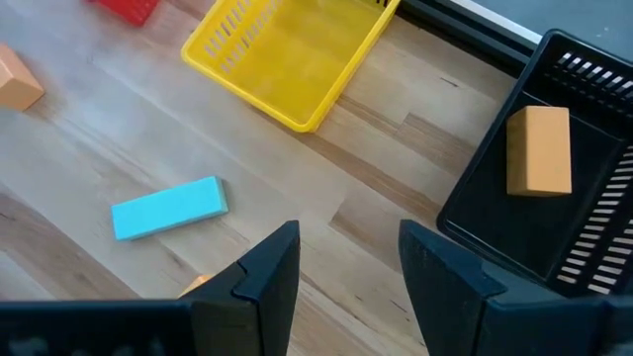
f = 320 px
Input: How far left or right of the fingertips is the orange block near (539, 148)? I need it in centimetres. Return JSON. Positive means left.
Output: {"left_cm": -13.8}
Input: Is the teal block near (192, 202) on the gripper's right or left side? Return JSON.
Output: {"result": "left"}
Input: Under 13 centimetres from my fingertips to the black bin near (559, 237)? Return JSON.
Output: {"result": false}
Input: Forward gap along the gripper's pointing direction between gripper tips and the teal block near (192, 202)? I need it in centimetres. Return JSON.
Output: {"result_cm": 13.3}
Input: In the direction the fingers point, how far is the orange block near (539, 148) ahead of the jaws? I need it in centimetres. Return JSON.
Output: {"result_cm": 11.7}
